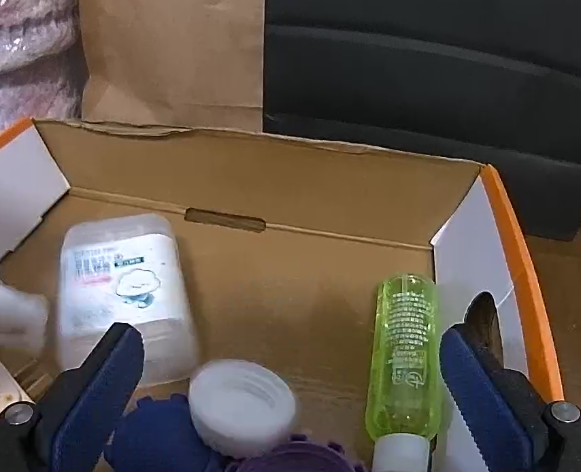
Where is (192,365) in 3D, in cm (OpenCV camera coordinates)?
(-4.5, 6.0, 18.3)

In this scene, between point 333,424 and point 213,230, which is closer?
point 333,424

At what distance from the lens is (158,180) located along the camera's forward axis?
27.8 cm

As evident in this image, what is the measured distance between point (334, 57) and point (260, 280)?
145 millimetres

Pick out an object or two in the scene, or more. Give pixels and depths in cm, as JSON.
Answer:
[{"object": "green bottle", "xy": [403, 341], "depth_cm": 17.3}, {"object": "blue cap", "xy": [162, 452], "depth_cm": 14.3}, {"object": "white lid", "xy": [239, 406], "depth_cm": 15.3}]

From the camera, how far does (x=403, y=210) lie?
248mm

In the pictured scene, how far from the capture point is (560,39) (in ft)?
0.64

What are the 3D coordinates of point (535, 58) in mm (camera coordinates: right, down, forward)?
(153, -108, 209)

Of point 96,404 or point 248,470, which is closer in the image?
point 96,404

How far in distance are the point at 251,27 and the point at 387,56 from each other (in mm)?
109

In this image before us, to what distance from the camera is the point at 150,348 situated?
0.17 m

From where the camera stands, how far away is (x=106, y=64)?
340mm

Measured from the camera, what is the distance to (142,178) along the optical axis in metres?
0.28

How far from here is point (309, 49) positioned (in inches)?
9.66

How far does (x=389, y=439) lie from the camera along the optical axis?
142 millimetres

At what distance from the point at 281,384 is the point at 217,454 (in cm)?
3.9

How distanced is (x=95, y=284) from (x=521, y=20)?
0.901 feet

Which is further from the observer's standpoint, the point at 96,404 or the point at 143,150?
the point at 143,150
